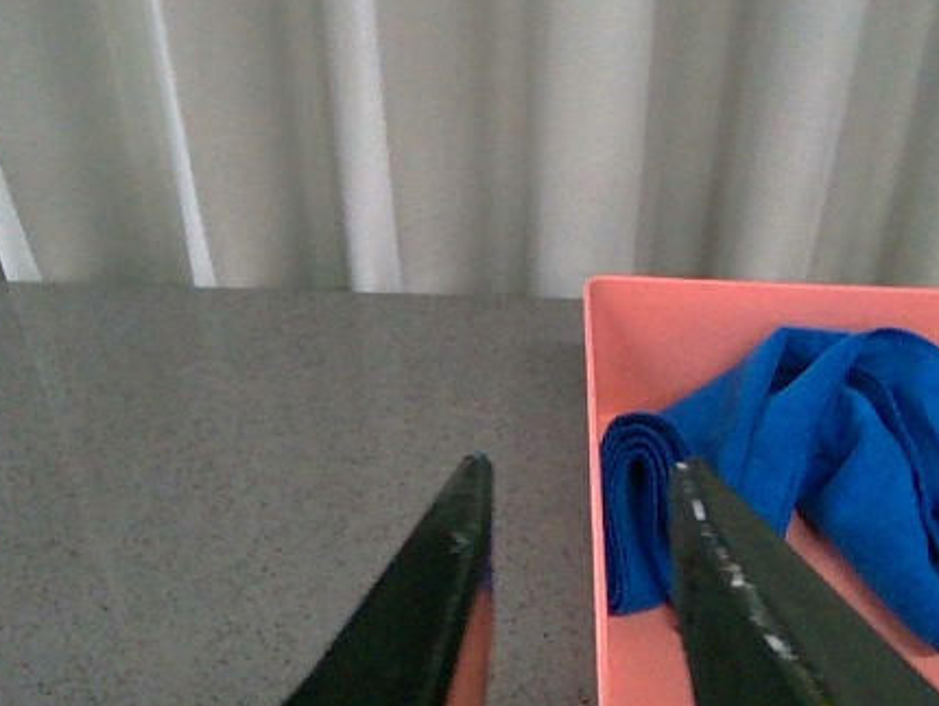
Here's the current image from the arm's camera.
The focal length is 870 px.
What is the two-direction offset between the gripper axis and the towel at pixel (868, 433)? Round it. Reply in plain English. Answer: Move the gripper 19 centimetres right and 22 centimetres down.
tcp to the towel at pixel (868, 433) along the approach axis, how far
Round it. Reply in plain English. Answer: Looks like 28 centimetres.
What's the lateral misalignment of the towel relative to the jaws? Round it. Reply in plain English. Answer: Just about 19 centimetres right.
